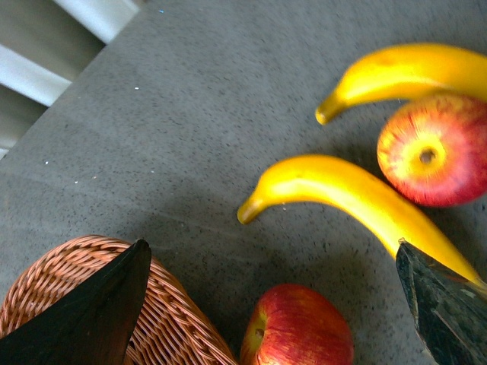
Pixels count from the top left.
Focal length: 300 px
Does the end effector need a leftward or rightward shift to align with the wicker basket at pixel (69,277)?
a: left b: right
a
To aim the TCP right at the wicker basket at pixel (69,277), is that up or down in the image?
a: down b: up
a
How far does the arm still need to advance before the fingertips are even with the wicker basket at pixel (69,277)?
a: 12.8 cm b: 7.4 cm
a
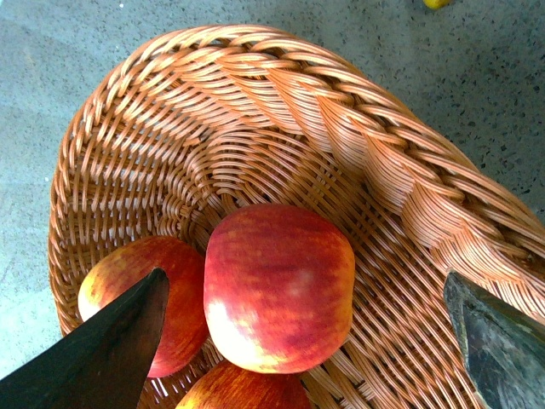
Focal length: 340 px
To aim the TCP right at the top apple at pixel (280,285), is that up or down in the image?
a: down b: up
a
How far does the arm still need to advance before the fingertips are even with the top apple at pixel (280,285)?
1.9 cm
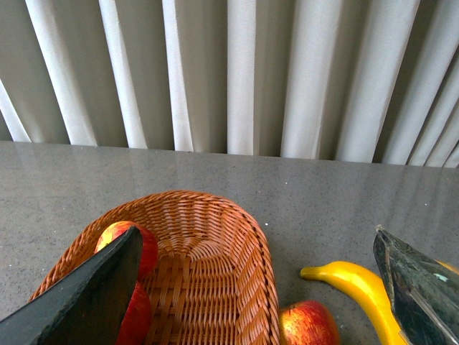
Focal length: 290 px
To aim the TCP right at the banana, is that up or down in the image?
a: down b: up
a
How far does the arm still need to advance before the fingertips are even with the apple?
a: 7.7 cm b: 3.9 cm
a
